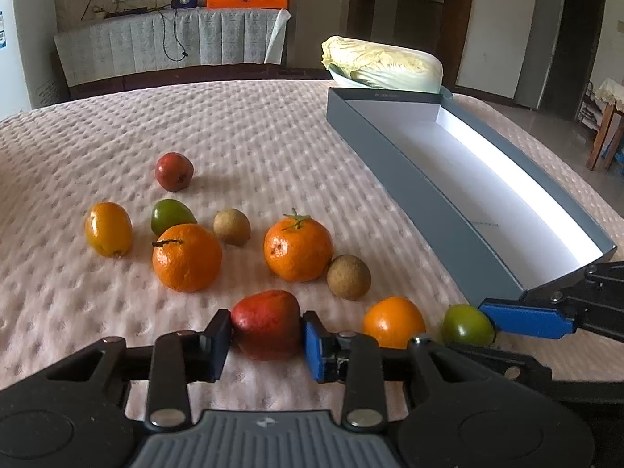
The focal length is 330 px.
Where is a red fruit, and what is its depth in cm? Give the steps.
Location: (265, 323)
Edges: (265, 291), (267, 360)
Size in pixels = √((267 - 265)² + (360 - 291)²) = 69 px
Physical size ≈ 3.1 cm
Depth = focal length × physical size / size in pixels = 330 × 3.1 / 69 = 14.8 cm
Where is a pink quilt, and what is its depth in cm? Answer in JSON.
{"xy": [44, 318], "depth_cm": 16.6}
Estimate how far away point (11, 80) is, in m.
1.145
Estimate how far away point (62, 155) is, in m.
0.309
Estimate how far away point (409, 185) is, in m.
0.236
